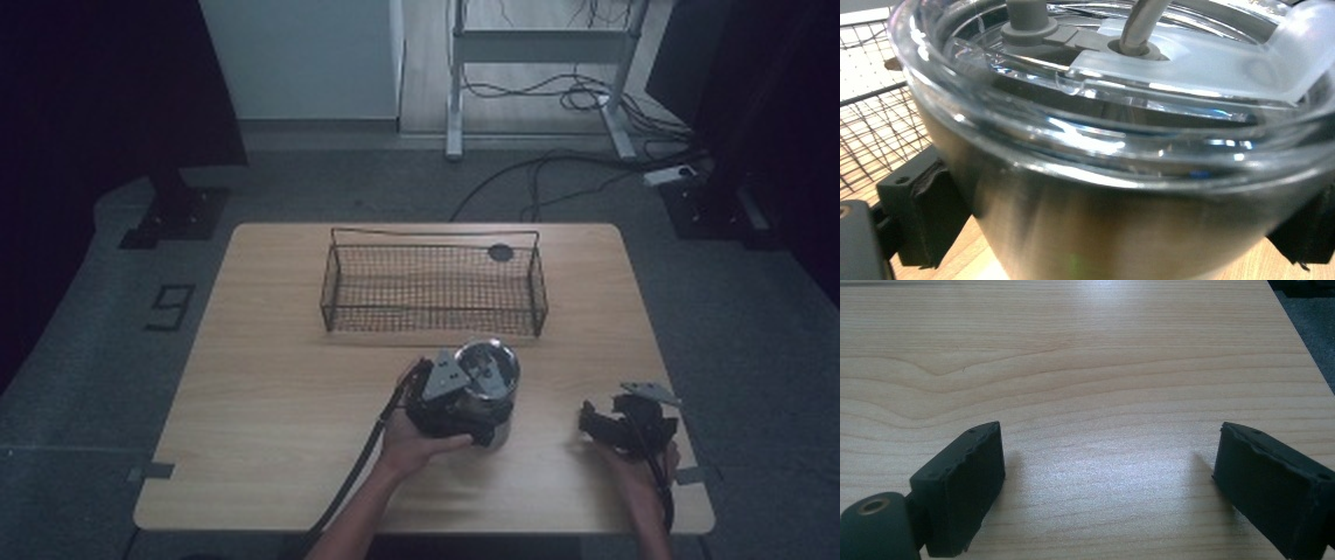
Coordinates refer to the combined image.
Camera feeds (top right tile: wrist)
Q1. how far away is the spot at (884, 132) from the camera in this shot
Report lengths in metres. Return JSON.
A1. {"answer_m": 0.257}

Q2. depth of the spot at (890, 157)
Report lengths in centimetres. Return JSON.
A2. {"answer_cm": 23.5}

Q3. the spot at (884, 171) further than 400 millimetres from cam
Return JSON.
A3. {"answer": false}

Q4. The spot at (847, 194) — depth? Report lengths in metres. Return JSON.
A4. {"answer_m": 0.202}

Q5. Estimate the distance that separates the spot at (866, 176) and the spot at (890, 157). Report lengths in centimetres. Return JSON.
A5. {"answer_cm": 2.5}

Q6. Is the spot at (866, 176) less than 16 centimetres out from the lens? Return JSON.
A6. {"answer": false}

